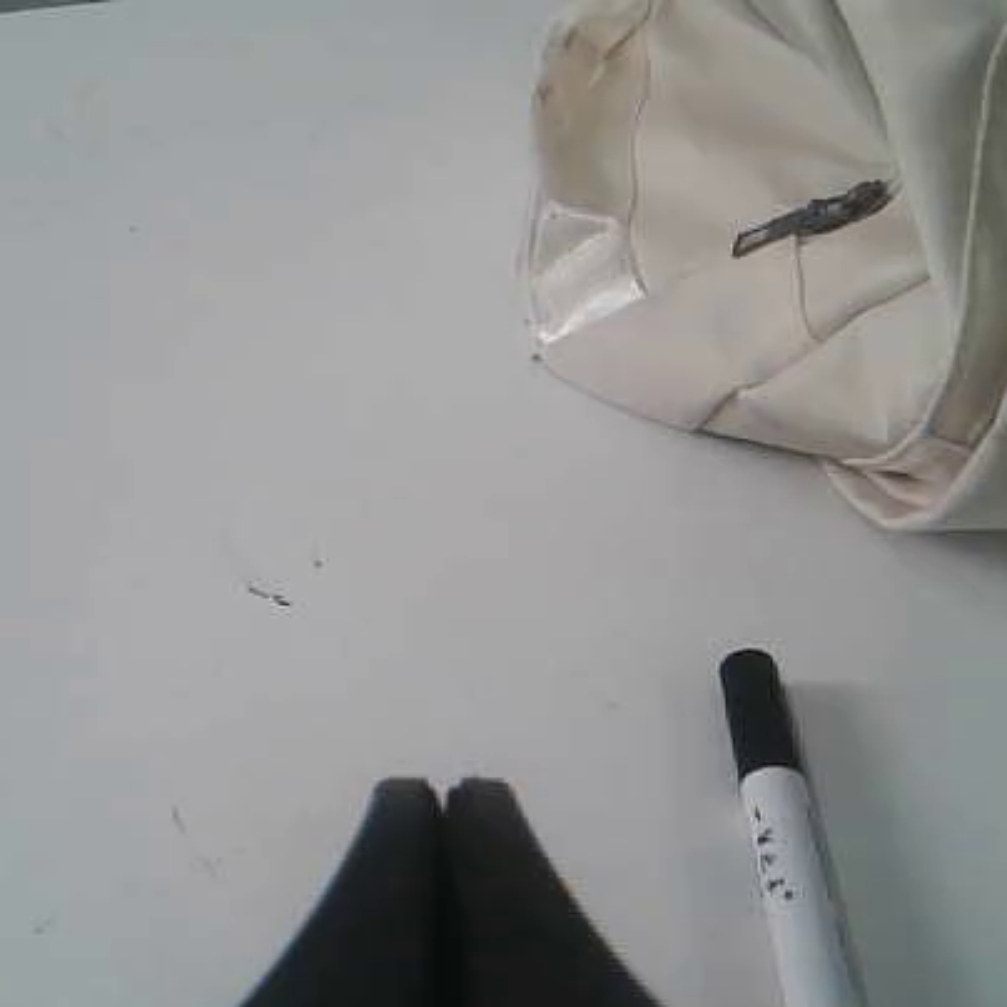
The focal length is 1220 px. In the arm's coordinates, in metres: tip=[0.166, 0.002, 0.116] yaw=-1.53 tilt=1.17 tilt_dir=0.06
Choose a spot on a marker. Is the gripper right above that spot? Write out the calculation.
Marker: at (801, 935)
Going straight down, the gripper lands: below the image
Offset right in the image ≈ 0.061 m
Offset up in the image ≈ 0.047 m
Image right, in the arm's axes = (cos(yaw), sin(yaw)) = (cos(-1.53), sin(-1.53)) = (0.041, -0.999)
Image up, in the arm's axes = (-sin(yaw), cos(yaw)) = (0.999, 0.041)
Move = offset right * image right + offset up * image up = 0.061 * (0.041, -0.999) + 0.047 * (0.999, 0.041) = (0.049, -0.059) m
New position = tip + move = (0.166, 0.002) + (0.049, -0.059) = (0.215, -0.057) m
Distance to move = sqrt(0.049^2 + (-0.059)^2) = 0.077 m
Lined up (within 0.02 m)? 0.077 >= 0.02, so no
